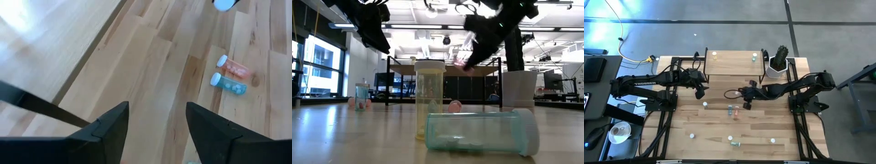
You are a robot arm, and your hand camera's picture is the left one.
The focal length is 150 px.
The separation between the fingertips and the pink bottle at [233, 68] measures 276 mm.
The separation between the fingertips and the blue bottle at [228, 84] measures 239 mm.
